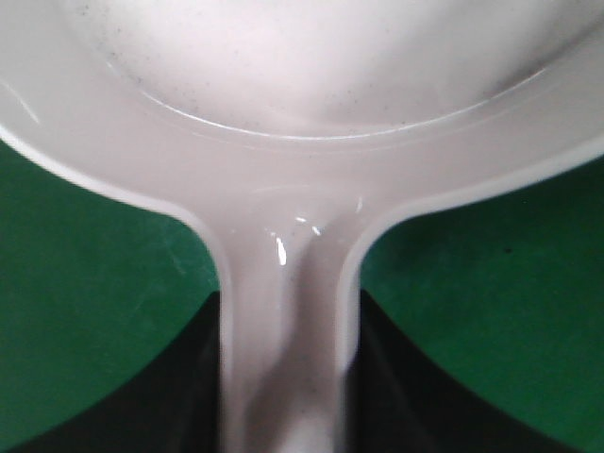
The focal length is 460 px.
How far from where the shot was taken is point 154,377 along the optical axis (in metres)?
0.07

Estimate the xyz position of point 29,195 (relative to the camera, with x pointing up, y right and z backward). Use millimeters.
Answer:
(4, -119, -216)

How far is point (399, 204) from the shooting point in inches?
4.09

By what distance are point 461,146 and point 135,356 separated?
7.34 inches

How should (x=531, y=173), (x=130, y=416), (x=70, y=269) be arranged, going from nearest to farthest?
(x=130, y=416) → (x=531, y=173) → (x=70, y=269)

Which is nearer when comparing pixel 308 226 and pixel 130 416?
pixel 130 416

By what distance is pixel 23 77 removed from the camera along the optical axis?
0.13 m

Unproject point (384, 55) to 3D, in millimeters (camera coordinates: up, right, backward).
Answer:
(48, 30, -148)

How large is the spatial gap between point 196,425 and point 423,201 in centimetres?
6.6

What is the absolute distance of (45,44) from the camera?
0.15 metres

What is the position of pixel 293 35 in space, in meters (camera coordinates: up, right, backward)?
(0.056, 0.001, -0.153)

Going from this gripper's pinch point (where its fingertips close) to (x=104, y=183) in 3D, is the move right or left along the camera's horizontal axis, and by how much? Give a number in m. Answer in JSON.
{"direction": "left", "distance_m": 0.045}

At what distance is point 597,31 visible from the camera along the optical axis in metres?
0.12

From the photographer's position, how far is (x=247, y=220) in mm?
111

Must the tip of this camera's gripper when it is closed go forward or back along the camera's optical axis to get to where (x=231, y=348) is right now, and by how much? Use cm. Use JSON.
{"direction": "back", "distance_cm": 2.8}

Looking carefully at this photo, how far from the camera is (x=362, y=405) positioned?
2.74 inches

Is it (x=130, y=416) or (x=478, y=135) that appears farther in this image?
(x=478, y=135)

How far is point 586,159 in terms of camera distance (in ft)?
0.36

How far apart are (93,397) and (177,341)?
19.2 centimetres

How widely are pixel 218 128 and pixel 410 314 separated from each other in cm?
10.6

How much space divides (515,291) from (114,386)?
19.5 centimetres

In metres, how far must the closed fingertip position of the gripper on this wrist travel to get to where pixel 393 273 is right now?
0.08

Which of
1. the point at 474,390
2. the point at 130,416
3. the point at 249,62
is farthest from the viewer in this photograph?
the point at 474,390

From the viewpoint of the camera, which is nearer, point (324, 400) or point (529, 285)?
point (324, 400)

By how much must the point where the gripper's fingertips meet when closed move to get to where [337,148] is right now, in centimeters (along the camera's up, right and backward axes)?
(4.8, 1.5, -2.9)

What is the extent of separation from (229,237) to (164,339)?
0.14 meters

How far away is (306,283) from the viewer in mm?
105
